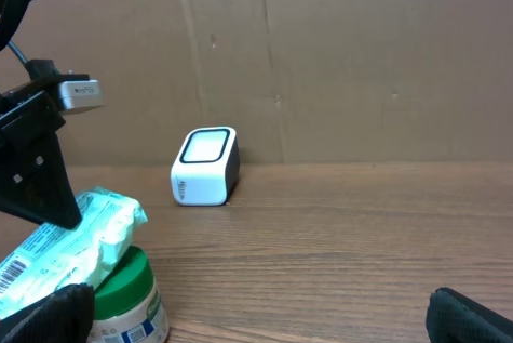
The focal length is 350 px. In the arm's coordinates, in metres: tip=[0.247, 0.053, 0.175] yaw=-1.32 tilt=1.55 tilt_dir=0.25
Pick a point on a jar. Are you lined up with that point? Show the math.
Jar: pixel (129, 333)
Spot straight below the gripper: below the image
Error right in the image ≈ -0.125 m
Error up in the image ≈ 0.124 m
Image right, in the arm's axes = (cos(yaw), sin(yaw)) = (cos(-1.32), sin(-1.32)) = (0.248, -0.969)
Image up, in the arm's axes = (-sin(yaw), cos(yaw)) = (0.969, 0.248)
Move = error right × image right + error up × image up = -0.125 × (0.248, -0.969) + 0.124 × (0.969, 0.248) = (0.089, 0.152) m
Target = tip + move = (0.247, 0.053) + (0.089, 0.152) = (0.336, 0.205) m
Distance to move = √(0.089² + 0.152²) = 0.176 m
Lined up (within 0.02 m)? 0.176 ≥ 0.02, so no
